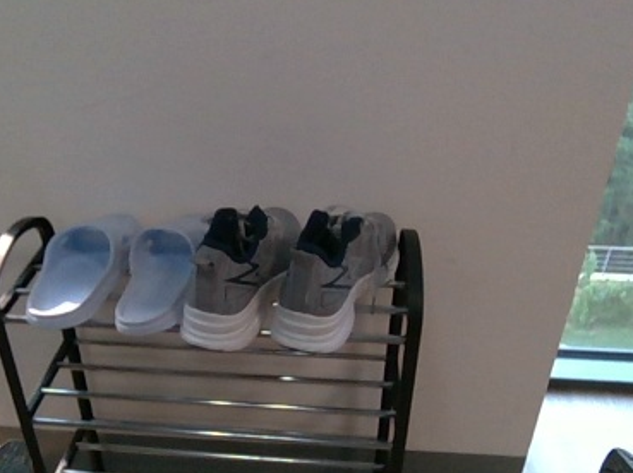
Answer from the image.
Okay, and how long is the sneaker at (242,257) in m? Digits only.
0.160
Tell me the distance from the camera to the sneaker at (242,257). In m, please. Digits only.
0.698
